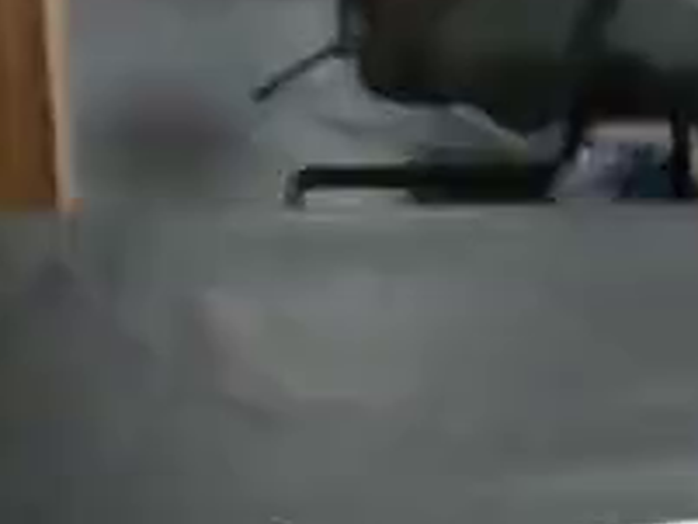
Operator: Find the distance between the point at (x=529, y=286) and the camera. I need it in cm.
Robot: Close to 48.1 cm.
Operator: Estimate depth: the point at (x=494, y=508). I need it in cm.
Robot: Roughly 37.4 cm.
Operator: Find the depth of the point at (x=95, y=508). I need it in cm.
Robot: 35.5 cm.
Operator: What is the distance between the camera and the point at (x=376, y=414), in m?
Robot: About 0.406 m.
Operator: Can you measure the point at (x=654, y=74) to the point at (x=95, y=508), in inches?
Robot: The distance is about 54.7 in.
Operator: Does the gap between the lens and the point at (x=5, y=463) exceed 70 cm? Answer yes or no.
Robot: no
